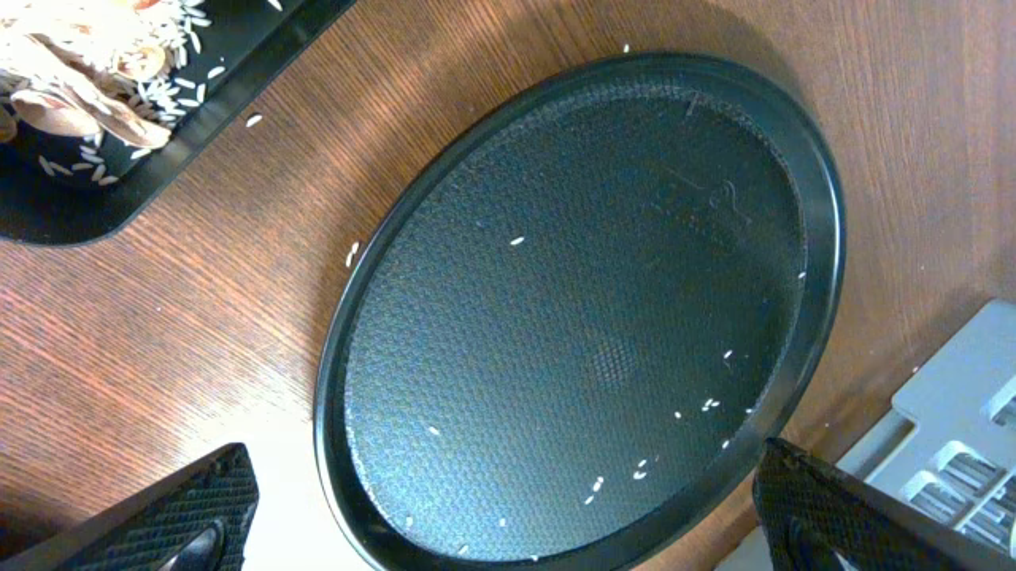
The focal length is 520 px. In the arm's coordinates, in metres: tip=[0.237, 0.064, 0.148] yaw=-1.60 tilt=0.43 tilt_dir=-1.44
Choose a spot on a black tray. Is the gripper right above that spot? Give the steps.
Black tray: at (61, 211)
Where the gripper would land: (369, 246)
Error right in the image ≈ -0.099 m
Error up in the image ≈ 0.024 m
Image right, in the arm's axes = (cos(yaw), sin(yaw)) = (cos(-1.60), sin(-1.60)) = (-0.029, -1.000)
Image up, in the arm's axes = (-sin(yaw), cos(yaw)) = (1.000, -0.029)
Move = error right × image right + error up × image up = -0.099 × (-0.029, -1.000) + 0.024 × (1.000, -0.029) = (0.027, 0.098) m
Goal = tip + move = (0.237, 0.064) + (0.027, 0.098) = (0.264, 0.162) m
Length of the move = √(0.027² + 0.098²) = 0.102 m
Lined up (within 0.02 m)? 0.102 ≥ 0.02, so no
